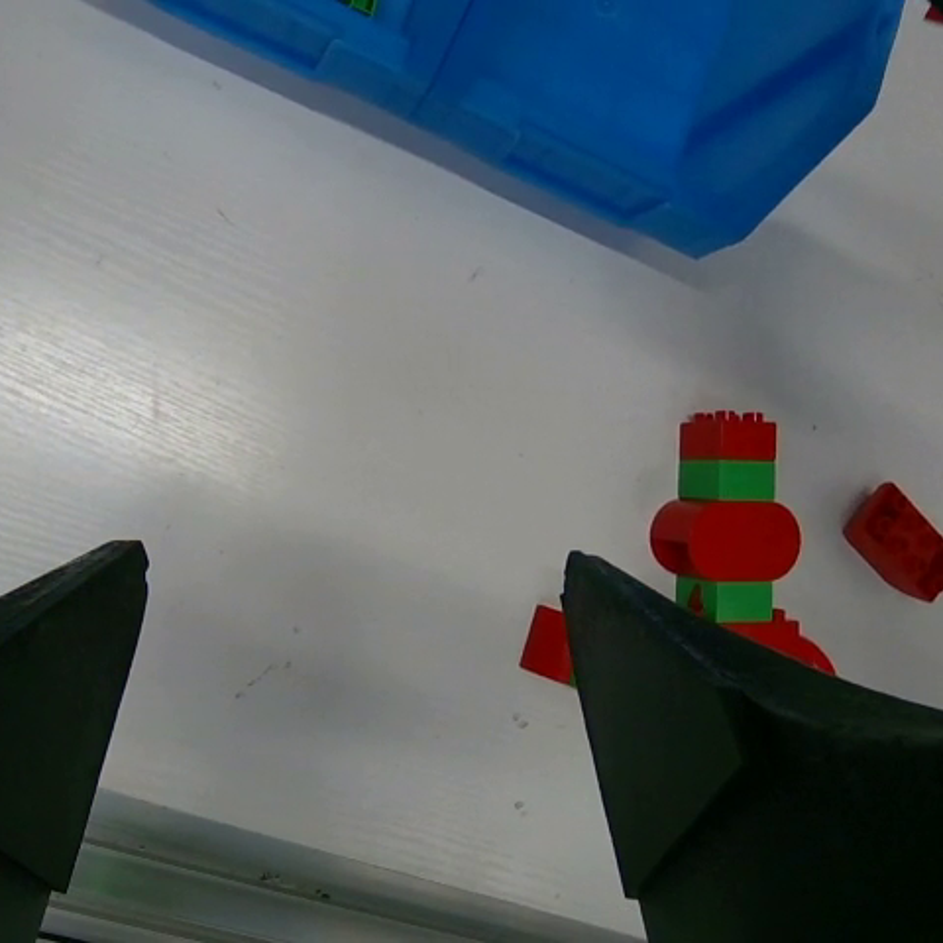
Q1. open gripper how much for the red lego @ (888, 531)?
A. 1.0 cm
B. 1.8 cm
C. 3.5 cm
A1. C.

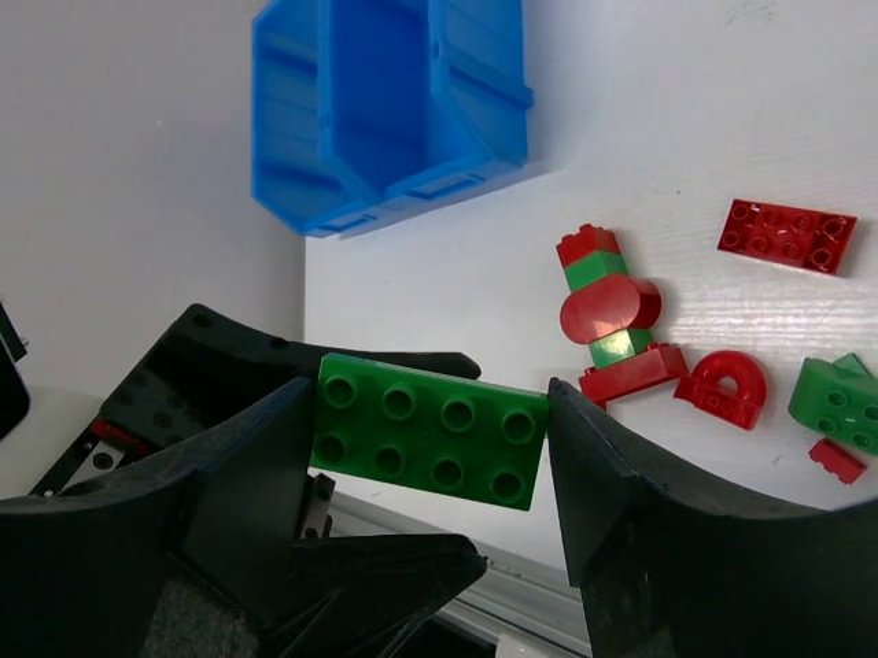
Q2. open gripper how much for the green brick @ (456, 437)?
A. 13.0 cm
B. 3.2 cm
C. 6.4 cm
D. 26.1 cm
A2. B.

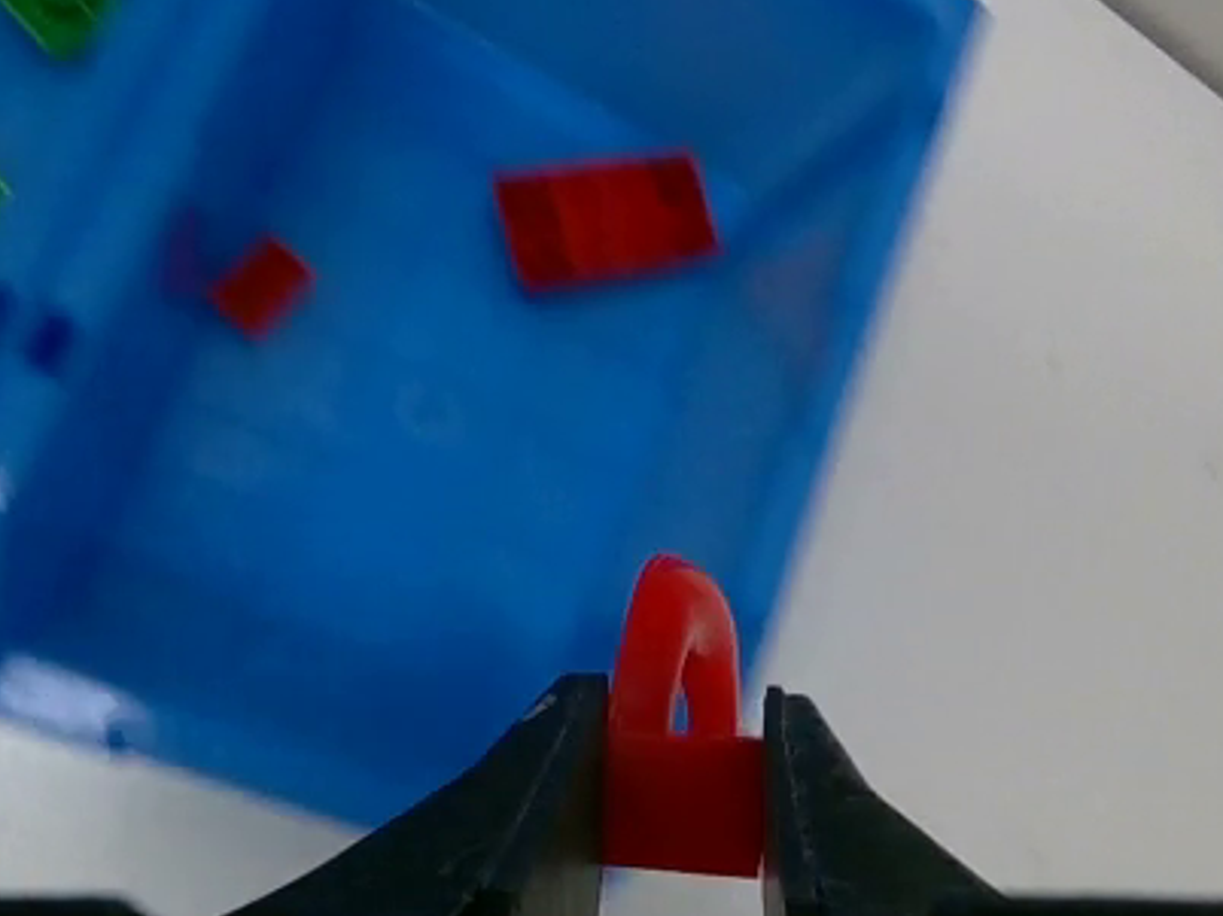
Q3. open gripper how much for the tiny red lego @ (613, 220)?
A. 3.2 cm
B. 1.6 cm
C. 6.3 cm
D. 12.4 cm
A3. A.

